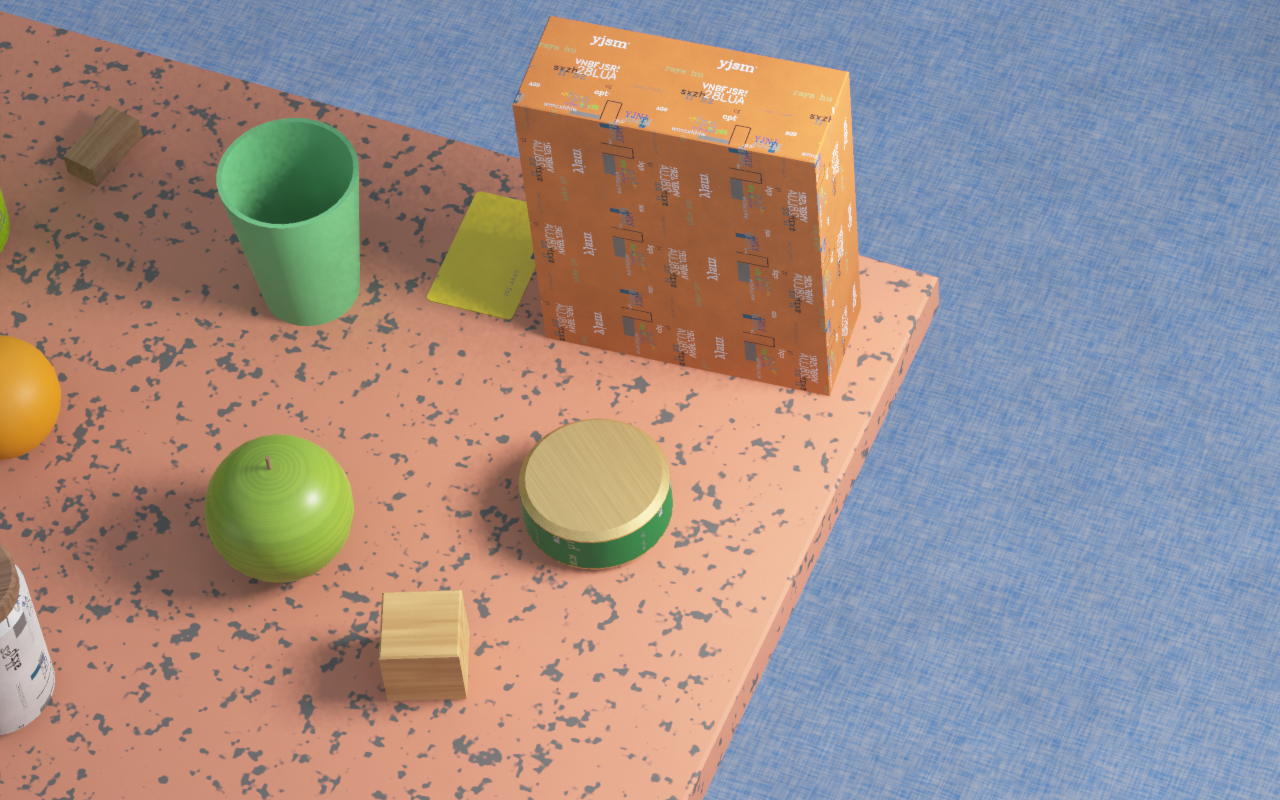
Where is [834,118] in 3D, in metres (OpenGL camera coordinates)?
(0.105, 0.152, -2.416)

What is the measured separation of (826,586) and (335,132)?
1.143m

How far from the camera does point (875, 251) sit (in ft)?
12.529

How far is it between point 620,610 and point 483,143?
4.881 ft

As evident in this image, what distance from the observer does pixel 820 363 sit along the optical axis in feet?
8.317

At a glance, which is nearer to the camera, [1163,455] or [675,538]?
[675,538]

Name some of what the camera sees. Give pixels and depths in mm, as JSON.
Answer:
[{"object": "block", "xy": [424, 645], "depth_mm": 2423}, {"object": "box", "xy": [691, 203], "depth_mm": 2452}]

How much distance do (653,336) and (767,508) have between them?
12.7 centimetres

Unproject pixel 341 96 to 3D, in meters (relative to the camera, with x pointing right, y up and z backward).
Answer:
(-0.265, 0.270, -3.967)

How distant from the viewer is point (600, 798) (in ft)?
7.901

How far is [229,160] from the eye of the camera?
2562 mm

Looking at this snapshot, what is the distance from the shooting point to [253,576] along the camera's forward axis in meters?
2.481

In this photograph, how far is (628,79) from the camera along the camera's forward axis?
243.5cm

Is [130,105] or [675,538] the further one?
[130,105]

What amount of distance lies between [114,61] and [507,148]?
1.184 metres

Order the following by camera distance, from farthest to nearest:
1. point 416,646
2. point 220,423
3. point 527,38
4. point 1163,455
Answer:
point 527,38 > point 1163,455 > point 220,423 > point 416,646

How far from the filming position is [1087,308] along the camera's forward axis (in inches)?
148.26

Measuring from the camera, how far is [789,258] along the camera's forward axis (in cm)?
246.5
